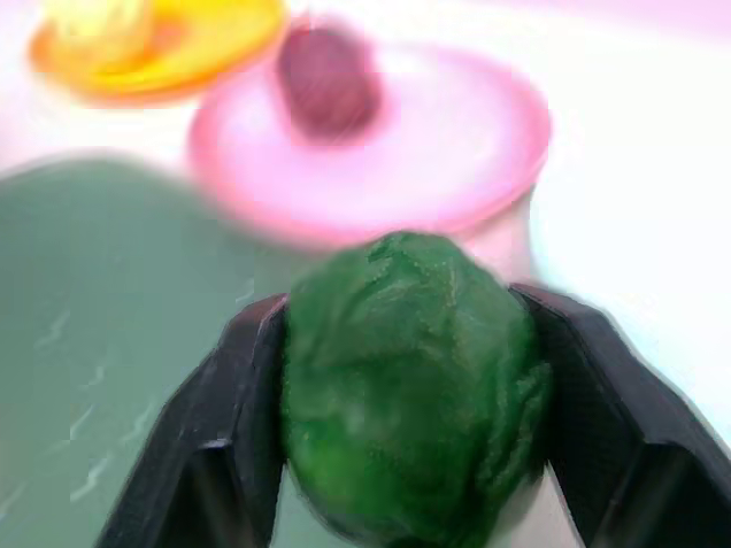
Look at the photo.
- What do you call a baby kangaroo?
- A joey
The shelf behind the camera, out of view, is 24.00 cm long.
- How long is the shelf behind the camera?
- The shelf behind the camera is 24.00 cm long.
- From where this photo was taken, how far away is the spot at (405, 384)? Answer in a sentence.
- In camera coordinates, the spot at (405, 384) has a depth of 6.4 cm.
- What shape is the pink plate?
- The pink plate is round.
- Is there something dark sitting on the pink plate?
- Yes, a dark reddish object is sitting on the pink plate.
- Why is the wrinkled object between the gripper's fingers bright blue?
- The wrinkled object between the gripper's fingers is actually green, not blue.
